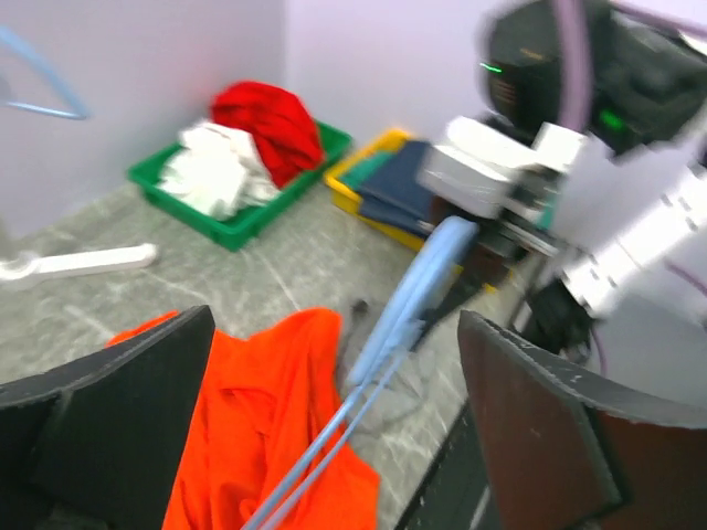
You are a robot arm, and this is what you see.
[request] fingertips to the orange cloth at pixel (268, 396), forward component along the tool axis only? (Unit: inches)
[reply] Approx. 4.5 in.
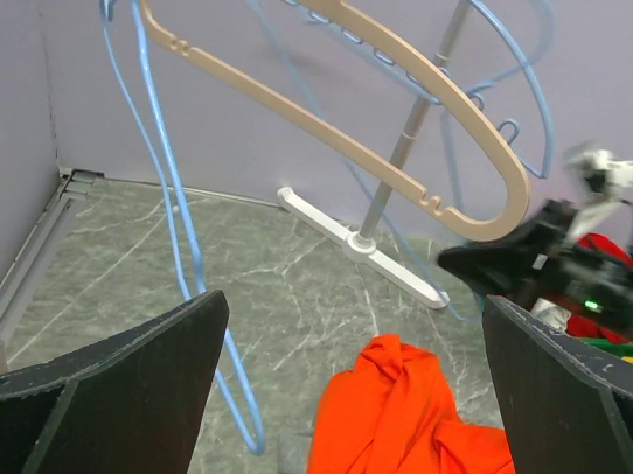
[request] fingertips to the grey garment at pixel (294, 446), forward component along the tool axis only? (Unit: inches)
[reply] Approx. 3.1 in.
